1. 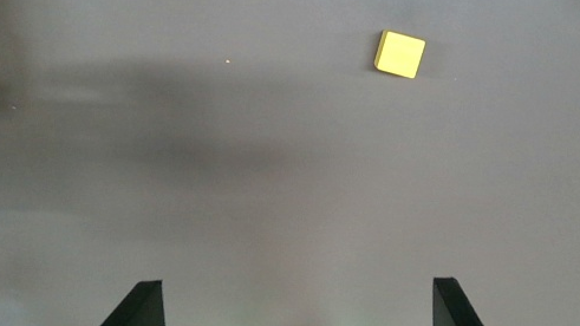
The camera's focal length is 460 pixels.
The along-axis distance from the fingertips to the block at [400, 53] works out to 42.4 centimetres.
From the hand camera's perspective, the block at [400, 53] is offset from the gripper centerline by 9.6 centimetres up.
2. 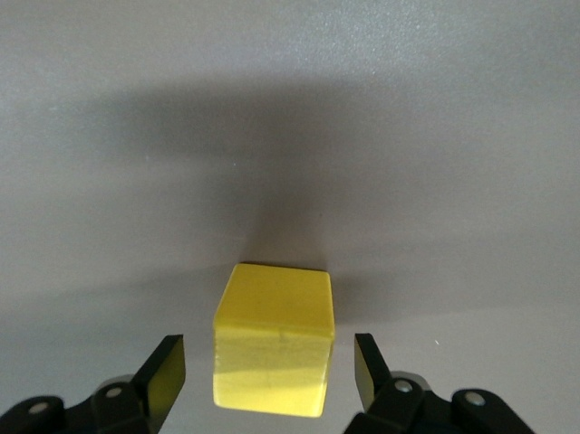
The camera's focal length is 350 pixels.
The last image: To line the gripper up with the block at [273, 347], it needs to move 0.3 centimetres right.
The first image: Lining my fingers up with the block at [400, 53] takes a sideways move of 10.4 centimetres right.
